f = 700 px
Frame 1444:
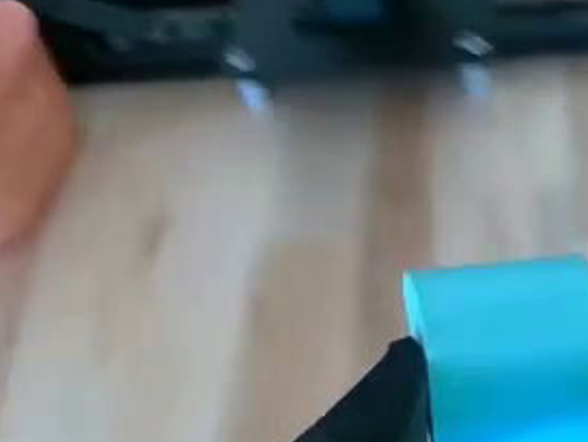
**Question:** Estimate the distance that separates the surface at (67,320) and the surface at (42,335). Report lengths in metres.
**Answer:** around 0.011 m

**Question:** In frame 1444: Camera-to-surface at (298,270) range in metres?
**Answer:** around 0.284 m

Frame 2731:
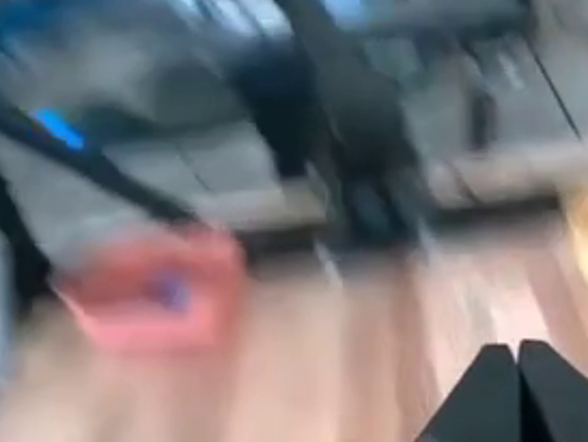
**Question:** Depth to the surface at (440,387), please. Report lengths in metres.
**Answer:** around 0.539 m

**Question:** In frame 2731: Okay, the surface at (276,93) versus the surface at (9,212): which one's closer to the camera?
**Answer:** the surface at (9,212)

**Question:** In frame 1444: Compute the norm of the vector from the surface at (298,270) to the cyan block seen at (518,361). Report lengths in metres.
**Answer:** around 0.189 m

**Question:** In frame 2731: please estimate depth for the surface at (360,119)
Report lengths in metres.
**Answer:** around 0.670 m

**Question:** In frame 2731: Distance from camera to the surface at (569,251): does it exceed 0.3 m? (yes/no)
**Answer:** yes

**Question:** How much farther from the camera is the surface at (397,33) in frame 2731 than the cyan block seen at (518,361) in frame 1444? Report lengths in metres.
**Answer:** 0.951 m

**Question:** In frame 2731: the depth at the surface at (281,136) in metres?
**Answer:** around 1.119 m

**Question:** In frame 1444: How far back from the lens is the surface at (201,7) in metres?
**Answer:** around 0.374 m

